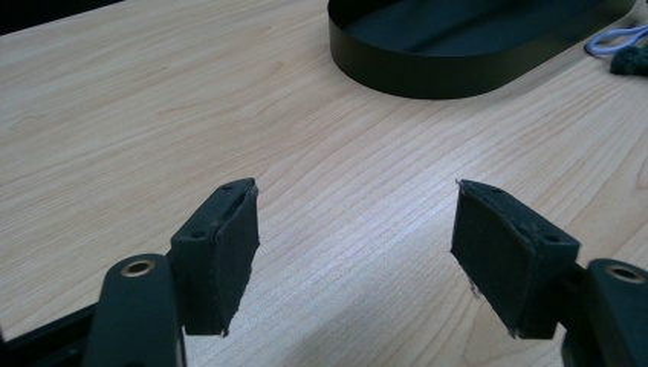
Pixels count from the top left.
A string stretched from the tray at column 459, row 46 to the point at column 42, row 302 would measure 30 cm.
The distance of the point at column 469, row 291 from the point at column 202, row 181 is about 14 cm.
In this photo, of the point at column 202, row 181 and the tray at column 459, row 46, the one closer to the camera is the point at column 202, row 181.
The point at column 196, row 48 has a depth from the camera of 29 cm.
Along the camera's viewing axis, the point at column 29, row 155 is 21 cm out.
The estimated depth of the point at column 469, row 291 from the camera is 14 cm.
